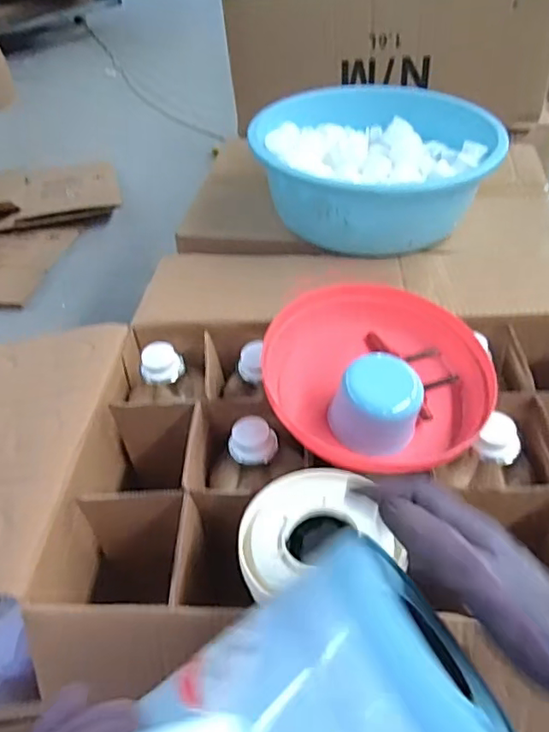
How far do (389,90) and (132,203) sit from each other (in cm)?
132.7

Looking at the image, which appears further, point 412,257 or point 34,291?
point 34,291

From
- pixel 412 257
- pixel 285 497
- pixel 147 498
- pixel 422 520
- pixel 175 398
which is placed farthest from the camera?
pixel 412 257

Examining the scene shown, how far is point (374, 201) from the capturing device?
2.480 feet

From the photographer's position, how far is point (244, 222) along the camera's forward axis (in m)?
0.92

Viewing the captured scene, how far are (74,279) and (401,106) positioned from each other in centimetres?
117.2

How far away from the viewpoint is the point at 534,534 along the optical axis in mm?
583

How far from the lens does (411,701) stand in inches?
9.38

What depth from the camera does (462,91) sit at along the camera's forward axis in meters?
1.06

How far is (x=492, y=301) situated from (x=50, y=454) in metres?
0.54

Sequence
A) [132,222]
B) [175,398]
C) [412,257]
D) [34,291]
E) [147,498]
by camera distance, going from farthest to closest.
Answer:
[132,222]
[34,291]
[412,257]
[175,398]
[147,498]

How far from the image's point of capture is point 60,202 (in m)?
2.03

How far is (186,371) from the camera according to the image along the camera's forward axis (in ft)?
2.30

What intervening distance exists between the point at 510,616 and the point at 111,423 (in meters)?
0.51

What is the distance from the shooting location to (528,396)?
2.029 ft

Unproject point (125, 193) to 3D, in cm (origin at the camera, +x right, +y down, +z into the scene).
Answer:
(-53.4, -61.7, 207.6)

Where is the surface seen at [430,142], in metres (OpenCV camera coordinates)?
(0.244, -0.350, 0.907)

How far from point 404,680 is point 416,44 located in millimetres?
1054

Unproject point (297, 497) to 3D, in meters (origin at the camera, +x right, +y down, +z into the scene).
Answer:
(0.019, 0.112, 0.497)

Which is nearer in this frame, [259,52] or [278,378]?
[278,378]

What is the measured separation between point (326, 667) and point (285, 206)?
0.68m

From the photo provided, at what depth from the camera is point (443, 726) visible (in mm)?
237

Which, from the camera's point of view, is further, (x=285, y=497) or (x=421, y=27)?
(x=421, y=27)
